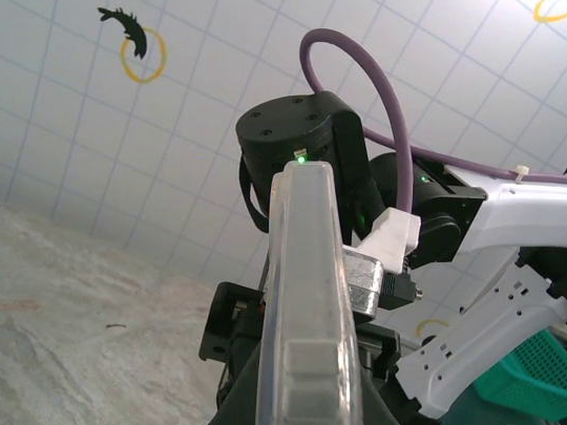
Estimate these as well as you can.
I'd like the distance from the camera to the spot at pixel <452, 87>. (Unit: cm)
Looks like 64.1cm.

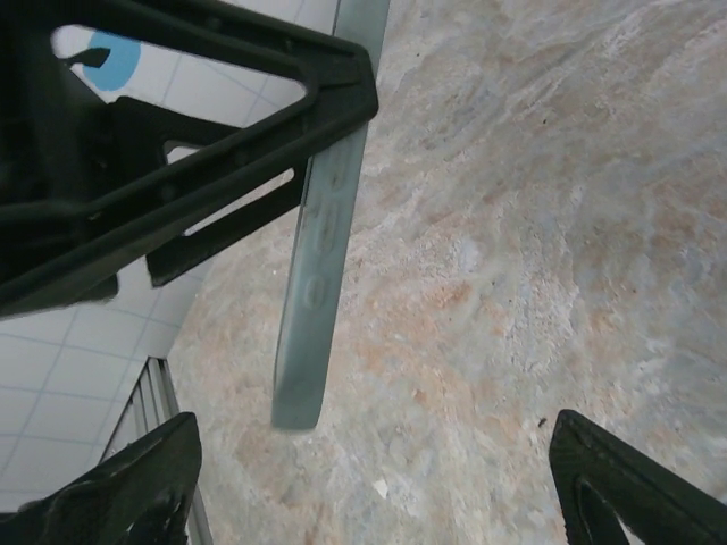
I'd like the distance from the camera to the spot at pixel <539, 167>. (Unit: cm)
Looks like 23.9cm.

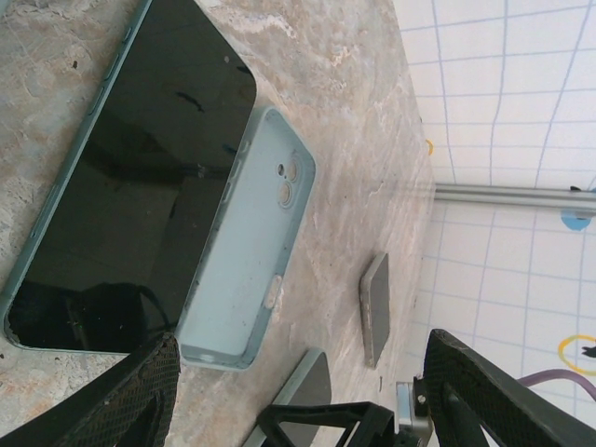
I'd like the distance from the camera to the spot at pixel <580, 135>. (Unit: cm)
Looks like 56.5cm.

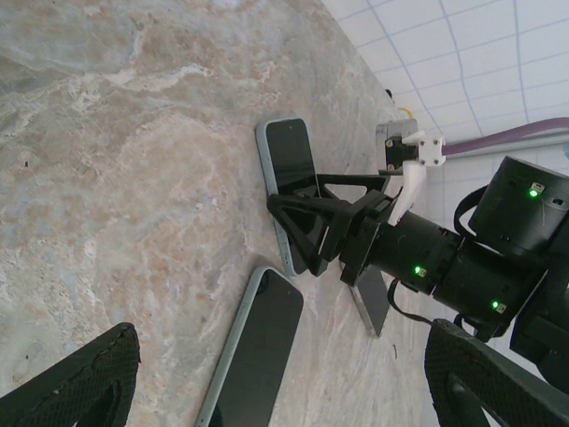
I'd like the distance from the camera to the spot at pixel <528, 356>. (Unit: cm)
Looks like 24.4cm.

